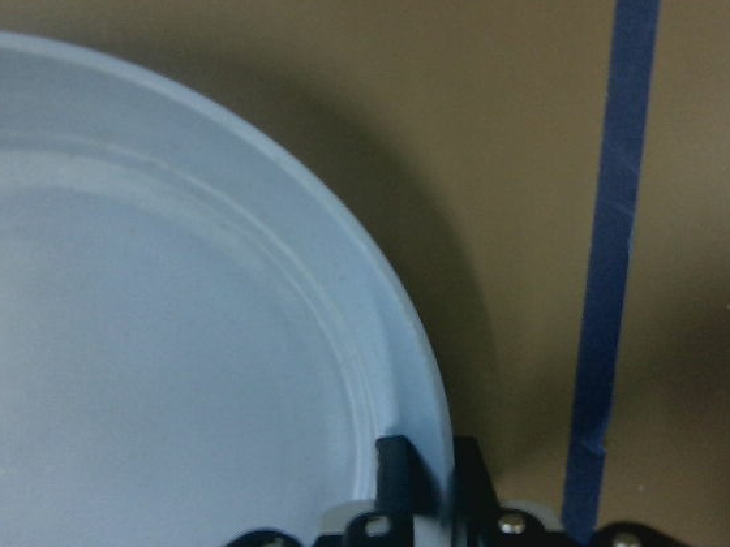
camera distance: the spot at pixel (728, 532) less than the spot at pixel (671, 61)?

no

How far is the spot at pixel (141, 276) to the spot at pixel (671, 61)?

13.6 cm

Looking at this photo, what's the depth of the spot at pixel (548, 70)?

13.7 cm

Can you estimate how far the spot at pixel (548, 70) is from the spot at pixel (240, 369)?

10.6 cm

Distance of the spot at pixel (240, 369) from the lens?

15.9 cm

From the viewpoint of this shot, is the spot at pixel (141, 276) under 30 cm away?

yes

